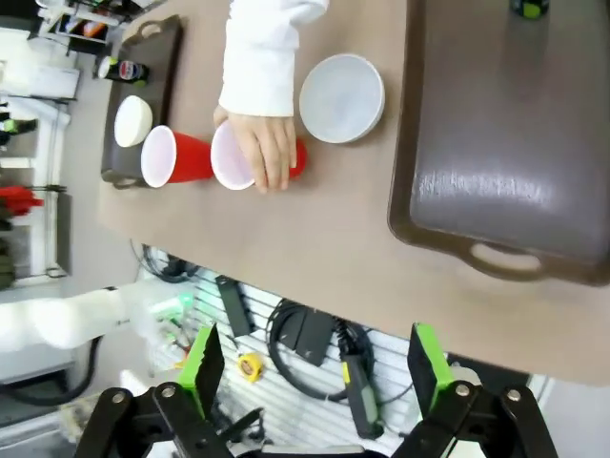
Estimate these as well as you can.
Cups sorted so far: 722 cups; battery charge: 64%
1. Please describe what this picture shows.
A person's hand in a white sleeve is holding a red cup on a tan table set with bowls, another red cup and dark trays, while a robot gripper with green-edged fingers is visible at the bottom of the view.
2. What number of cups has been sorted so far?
722 cups
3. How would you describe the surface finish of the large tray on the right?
It is plain dark brown with a slight sheen that reflects the light.
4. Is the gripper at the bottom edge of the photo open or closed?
Open
5. distance from camera to the worktop at (333, 257) in cm? Just the number.
47.2
